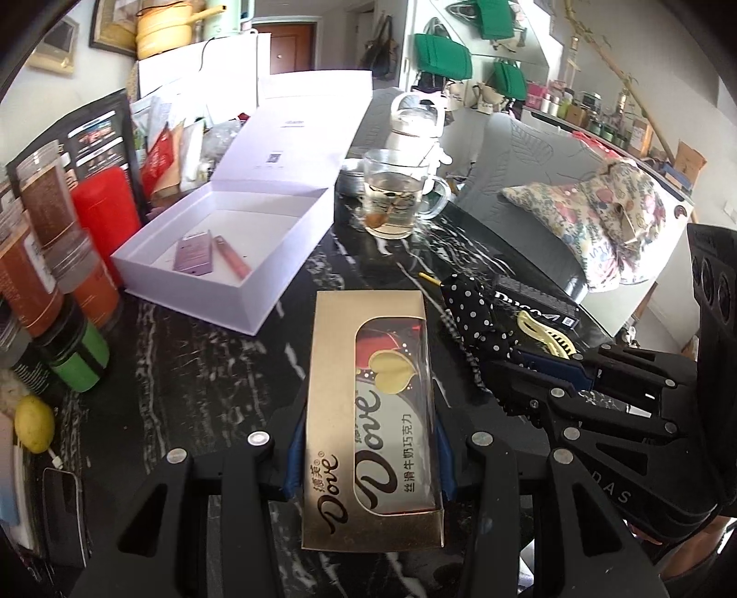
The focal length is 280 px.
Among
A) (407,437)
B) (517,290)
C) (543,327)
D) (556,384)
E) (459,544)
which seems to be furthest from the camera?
(517,290)

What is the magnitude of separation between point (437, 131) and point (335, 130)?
176mm

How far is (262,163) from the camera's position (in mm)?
378

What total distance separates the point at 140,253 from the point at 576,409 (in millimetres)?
455

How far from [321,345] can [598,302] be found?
176.9 cm

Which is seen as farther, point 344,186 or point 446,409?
point 344,186

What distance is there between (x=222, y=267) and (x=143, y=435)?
0.707 ft

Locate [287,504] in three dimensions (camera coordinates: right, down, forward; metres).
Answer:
(-0.053, 0.130, 0.152)

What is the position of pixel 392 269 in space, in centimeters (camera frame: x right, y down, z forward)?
(3.0, -5.0, 33.4)

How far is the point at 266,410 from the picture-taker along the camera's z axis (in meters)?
0.201

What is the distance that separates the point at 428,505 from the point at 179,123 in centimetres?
64.8

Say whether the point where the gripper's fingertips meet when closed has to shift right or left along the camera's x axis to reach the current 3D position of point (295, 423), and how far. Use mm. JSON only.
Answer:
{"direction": "left", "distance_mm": 23}

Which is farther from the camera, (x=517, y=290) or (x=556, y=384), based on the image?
(x=517, y=290)

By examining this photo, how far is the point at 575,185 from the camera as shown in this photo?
15.55 inches

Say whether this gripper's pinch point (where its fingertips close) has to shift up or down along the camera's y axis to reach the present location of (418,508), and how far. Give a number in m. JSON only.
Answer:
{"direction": "down", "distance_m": 0.027}

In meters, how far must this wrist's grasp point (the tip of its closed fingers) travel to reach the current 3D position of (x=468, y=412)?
0.125

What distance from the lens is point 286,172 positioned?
0.369 metres

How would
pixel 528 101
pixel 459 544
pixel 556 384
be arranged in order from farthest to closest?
pixel 528 101 > pixel 459 544 > pixel 556 384

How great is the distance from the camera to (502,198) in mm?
525

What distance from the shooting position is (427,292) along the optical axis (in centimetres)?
30.9

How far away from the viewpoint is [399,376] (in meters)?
0.095

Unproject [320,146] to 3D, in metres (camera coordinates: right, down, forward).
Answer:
(-0.071, -0.253, 0.376)

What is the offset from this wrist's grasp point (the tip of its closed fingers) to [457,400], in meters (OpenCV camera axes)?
(0.075, 0.039, 0.088)

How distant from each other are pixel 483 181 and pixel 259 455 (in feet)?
2.335

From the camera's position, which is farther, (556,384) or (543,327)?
(543,327)

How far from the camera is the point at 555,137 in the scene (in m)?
0.459

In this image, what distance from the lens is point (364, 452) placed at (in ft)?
0.265
